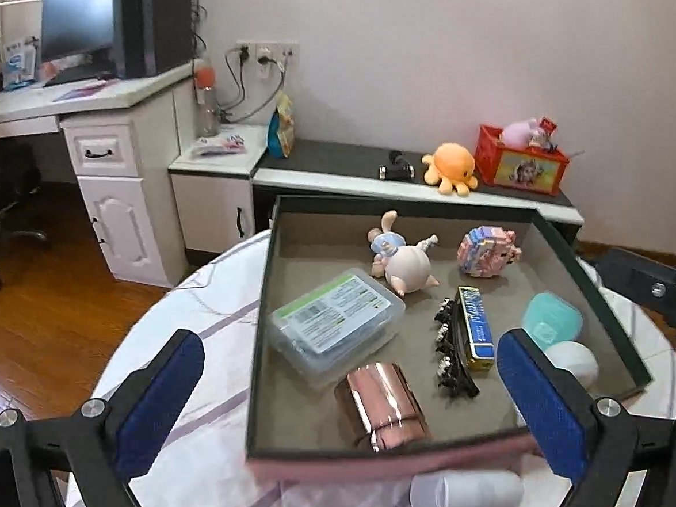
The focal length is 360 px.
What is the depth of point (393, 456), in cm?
15.0
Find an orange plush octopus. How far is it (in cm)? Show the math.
Location: (451, 168)
Opposite edges: (424, 173), (475, 167)
Apparent size = sqrt((475 - 424)**2 + (173 - 167)**2) = 51 px
Actual size ~ 17.3 cm
Depth = focal length * actual size / apparent size = 360 * 17.3 / 51 = 122.1 cm
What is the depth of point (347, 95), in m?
1.29
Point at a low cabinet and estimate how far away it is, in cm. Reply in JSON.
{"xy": [413, 188], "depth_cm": 112.7}
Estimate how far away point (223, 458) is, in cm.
17.8
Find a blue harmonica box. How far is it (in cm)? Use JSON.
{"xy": [477, 329], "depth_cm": 26.2}
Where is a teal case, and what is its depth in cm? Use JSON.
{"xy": [552, 320], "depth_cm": 24.6}
